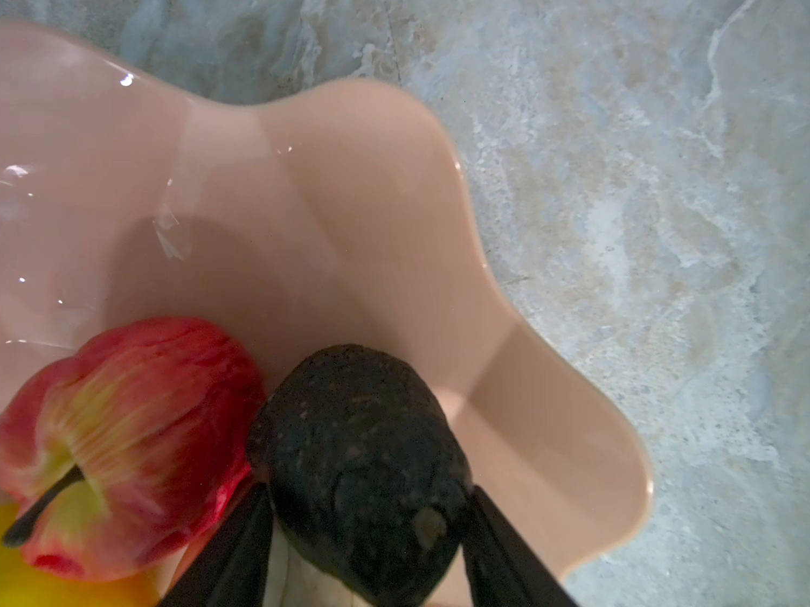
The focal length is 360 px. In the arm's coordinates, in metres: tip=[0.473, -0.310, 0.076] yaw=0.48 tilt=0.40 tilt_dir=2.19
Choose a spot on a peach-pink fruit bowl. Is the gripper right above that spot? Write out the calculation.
Peach-pink fruit bowl: at (359, 185)
Going straight down, the gripper lands at: (361, 503)
Gap right in the picture ~ -0.001 m
Gap up in the picture ~ 0.077 m
Picture right, in the arm's axes = (cos(yaw), sin(yaw)) = (cos(0.48), sin(0.48)) = (0.887, 0.462)
Picture up, in the arm's axes = (-sin(yaw), cos(yaw)) = (-0.462, 0.887)
Move = gap right * picture right + gap up * picture up = -0.001 * (0.887, 0.462) + 0.077 * (-0.462, 0.887) = (-0.036, 0.068) m
New position = tip + move = (0.473, -0.310) + (-0.036, 0.068) = (0.437, -0.242) m
Length of the move = sqrt((-0.036)**2 + 0.068**2) = 0.077 m
Lined up (within 0.02 m)? 0.077 >= 0.02, so no
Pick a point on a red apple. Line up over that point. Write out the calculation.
Red apple: at (123, 436)
Going straight down, the gripper lands at: (361, 503)
Gap right in the picture ~ -0.056 m
Gap up in the picture ~ 0.019 m
Picture right, in the arm's axes = (cos(yaw), sin(yaw)) = (cos(0.48), sin(0.48)) = (0.887, 0.462)
Picture up, in the arm's axes = (-sin(yaw), cos(yaw)) = (-0.462, 0.887)
Move = gap right * picture right + gap up * picture up = -0.056 * (0.887, 0.462) + 0.019 * (-0.462, 0.887) = (-0.058, -0.009) m
New position = tip + move = (0.473, -0.310) + (-0.058, -0.009) = (0.415, -0.319) m
Length of the move = sqrt((-0.058)**2 + (-0.009)**2) = 0.059 m
Lined up before the move (within 0.02 m)? 0.059 >= 0.02, so no
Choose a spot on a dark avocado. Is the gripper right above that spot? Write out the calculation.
Dark avocado: at (359, 453)
Going straight down, the gripper lands at: (361, 503)
Gap right in the picture ~ 0.000 m
Gap up in the picture ~ 0.020 m
Picture right, in the arm's axes = (cos(yaw), sin(yaw)) = (cos(0.48), sin(0.48)) = (0.887, 0.462)
Picture up, in the arm's axes = (-sin(yaw), cos(yaw)) = (-0.462, 0.887)
Move = gap right * picture right + gap up * picture up = 0.000 * (0.887, 0.462) + 0.020 * (-0.462, 0.887) = (-0.009, 0.018) m
New position = tip + move = (0.473, -0.310) + (-0.009, 0.018) = (0.464, -0.292) m
Length of the move = sqrt((-0.009)**2 + 0.018**2) = 0.02012 m
Lined up (within 0.02 m)? 0.02012 >= 0.02, so no
